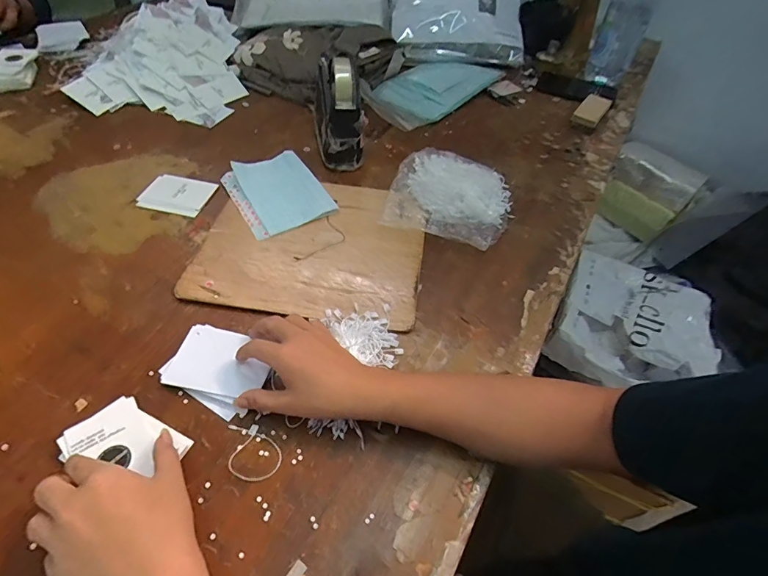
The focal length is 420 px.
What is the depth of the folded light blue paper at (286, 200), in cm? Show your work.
Endpoints: (232, 160), (278, 234)
Real size ≈ 12.8 cm
Apparent size = sqrt((278 - 232)^2 + (234 - 160)^2) = 87 px
Depth = focal length * real size / apparent size = 420 * 12.8 / 87 = 61.8 cm
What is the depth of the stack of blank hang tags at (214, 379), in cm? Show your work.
Endpoints: (182, 341), (262, 386)
Real size ≈ 9.5 cm
Apparent size = sqrt((262 - 182)^2 + (386 - 341)^2) = 92 px
Depth = focal length * real size / apparent size = 420 * 9.5 / 92 = 43.4 cm
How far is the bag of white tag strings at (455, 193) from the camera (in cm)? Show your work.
Endpoints: (390, 184), (509, 216)
Real size ≈ 18.0 cm
Apparent size = sqrt((509 - 390)^2 + (216 - 184)^2) = 123 px
Depth = focal length * real size / apparent size = 420 * 18.0 / 123 = 61.5 cm
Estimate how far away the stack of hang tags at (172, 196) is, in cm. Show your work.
Endpoints: (135, 203), (218, 185)
Real size ≈ 12.5 cm
Apparent size = sqrt((218 - 135)^2 + (203 - 185)^2) = 85 px
Depth = focal length * real size / apparent size = 420 * 12.5 / 85 = 61.8 cm
